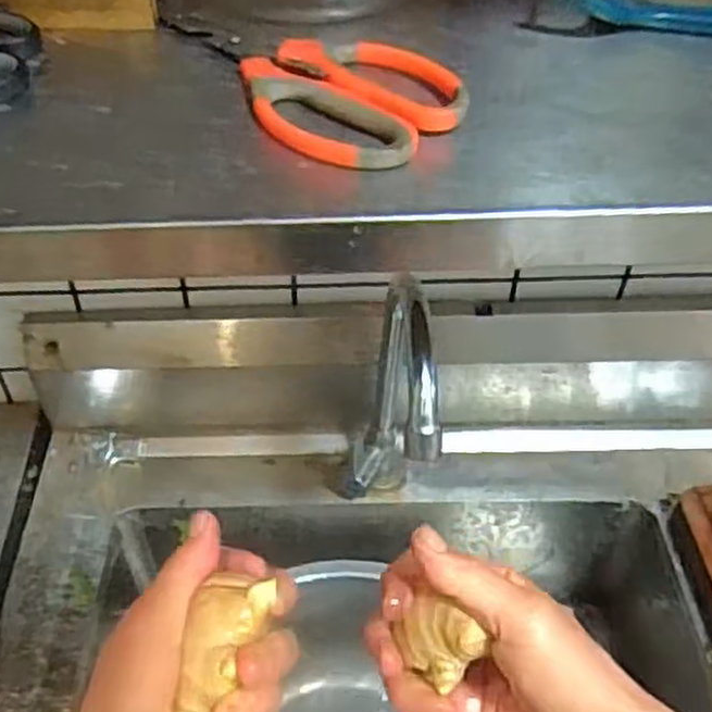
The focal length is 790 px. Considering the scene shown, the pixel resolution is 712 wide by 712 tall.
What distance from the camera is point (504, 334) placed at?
73.9 centimetres

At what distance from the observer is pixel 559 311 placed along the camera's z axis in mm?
741

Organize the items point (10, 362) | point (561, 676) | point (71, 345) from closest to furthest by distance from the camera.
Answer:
point (561, 676) < point (71, 345) < point (10, 362)

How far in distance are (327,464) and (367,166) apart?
500 mm

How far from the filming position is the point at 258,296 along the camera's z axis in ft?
2.384

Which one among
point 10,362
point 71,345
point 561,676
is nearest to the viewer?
point 561,676

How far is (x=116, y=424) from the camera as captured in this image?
0.797 metres

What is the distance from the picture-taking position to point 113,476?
2.451 feet

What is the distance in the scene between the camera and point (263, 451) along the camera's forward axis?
2.566 feet

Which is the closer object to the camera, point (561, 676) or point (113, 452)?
point (561, 676)

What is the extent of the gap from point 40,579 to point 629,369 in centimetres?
57.6

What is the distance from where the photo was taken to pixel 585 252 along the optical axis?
0.722 m

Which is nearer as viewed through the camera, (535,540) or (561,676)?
(561,676)

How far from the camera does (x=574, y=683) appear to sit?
0.311 metres

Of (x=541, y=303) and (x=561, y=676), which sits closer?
(x=561, y=676)

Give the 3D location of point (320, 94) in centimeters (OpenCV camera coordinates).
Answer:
(-1.6, -11.3, 34.0)

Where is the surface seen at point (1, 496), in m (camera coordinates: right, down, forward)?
(-0.332, 0.132, 0.723)

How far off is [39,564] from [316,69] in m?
0.519

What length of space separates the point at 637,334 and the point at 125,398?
1.652ft

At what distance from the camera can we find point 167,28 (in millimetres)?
391

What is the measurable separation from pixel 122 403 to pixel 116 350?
0.108 meters

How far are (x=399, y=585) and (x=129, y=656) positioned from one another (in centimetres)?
11.8

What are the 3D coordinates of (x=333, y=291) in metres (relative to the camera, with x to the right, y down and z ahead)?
(-0.021, -0.059, 0.729)
